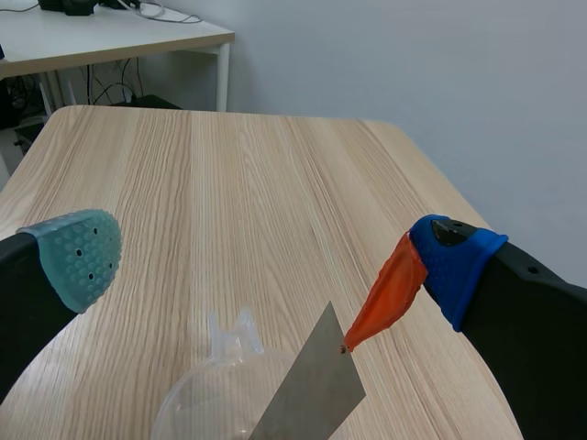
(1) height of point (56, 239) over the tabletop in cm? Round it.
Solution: 21 cm
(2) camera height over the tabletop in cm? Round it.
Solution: 28 cm
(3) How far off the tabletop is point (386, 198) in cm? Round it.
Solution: 0 cm
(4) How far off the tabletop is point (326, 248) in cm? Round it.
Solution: 0 cm
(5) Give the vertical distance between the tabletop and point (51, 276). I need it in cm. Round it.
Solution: 20 cm
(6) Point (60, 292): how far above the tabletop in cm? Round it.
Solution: 20 cm
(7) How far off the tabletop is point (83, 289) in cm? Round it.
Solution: 19 cm
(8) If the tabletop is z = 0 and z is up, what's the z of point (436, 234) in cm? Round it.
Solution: 22 cm
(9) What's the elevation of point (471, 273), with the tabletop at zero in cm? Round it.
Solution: 22 cm
